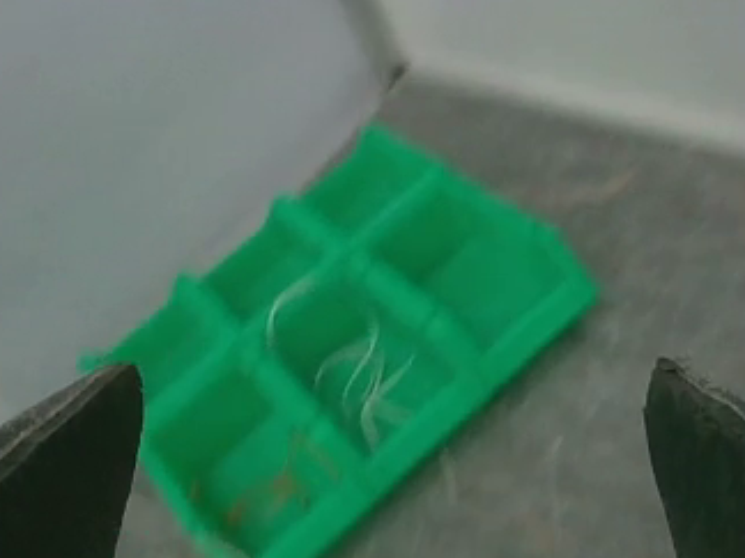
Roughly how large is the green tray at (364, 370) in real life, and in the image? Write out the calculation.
Physical size ≈ 36.6 cm
Opposite edges: (164, 494), (495, 198)
Size in pixels = √((495 - 164)² + (494 - 198)²) = 444 px
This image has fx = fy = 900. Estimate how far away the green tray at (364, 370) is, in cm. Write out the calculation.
Distance from the camera = focal length × physical size / size in pixels = 900 × 36.6 / 444 = 74.2 cm
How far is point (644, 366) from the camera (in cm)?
71.0
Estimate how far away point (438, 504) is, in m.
0.694
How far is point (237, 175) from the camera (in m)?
1.040
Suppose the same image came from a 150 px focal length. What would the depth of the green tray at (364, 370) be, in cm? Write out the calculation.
Distance from the camera = focal length × physical size / size in pixels = 150 × 36.6 / 444 = 12.4 cm
